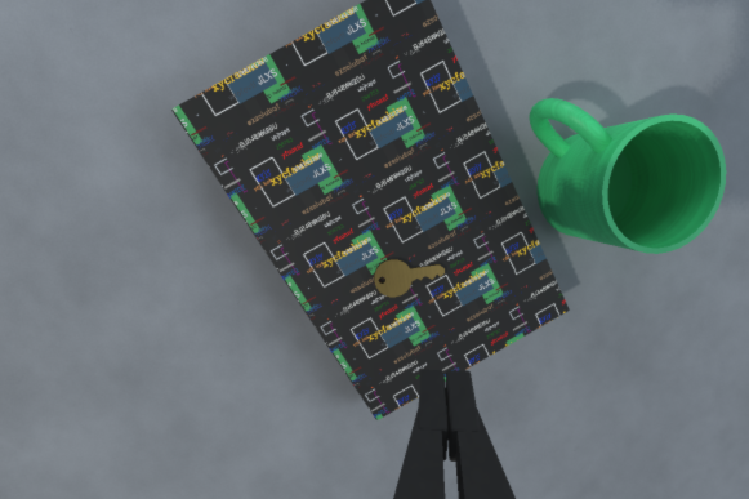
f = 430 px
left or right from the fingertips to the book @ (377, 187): left
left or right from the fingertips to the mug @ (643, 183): right
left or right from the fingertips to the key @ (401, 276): left
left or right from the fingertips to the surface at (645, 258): right
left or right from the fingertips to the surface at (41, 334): left
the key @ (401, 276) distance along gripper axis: 4.4 inches
